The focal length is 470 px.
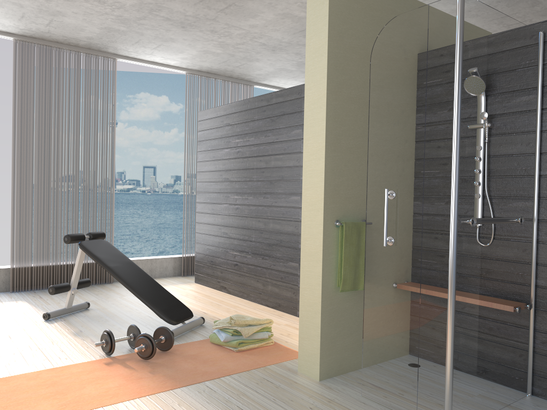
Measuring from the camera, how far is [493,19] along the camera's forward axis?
2338mm

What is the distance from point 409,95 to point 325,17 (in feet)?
2.70

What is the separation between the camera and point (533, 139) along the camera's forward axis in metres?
2.63

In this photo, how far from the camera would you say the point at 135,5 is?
417 centimetres

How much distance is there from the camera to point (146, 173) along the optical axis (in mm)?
34242

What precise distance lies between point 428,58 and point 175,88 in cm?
3394

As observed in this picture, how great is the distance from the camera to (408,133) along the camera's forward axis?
2.39m

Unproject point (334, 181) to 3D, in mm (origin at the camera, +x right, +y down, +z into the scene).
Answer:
(369, -142, 2885)

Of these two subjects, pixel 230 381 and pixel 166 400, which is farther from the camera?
pixel 230 381

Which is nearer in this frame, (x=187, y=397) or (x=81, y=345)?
(x=187, y=397)

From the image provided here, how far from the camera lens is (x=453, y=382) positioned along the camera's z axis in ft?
7.27

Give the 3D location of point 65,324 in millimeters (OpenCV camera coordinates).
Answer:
(-1735, 998, 3961)

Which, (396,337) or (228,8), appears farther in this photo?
(228,8)

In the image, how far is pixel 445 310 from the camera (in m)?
2.22

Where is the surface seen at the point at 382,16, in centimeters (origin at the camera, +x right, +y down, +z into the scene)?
(71, -124, 311)

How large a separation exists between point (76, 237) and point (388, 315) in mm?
2786

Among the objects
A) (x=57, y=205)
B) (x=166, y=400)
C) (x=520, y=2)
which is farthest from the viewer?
(x=57, y=205)

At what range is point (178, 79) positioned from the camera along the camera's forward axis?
113ft

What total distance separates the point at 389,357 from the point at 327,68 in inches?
65.9

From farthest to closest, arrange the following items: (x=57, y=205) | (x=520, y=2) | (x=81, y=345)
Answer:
(x=57, y=205) > (x=520, y=2) > (x=81, y=345)

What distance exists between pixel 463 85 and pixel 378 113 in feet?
1.57

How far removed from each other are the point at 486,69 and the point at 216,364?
2345 millimetres

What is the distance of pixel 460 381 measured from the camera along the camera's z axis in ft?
7.38
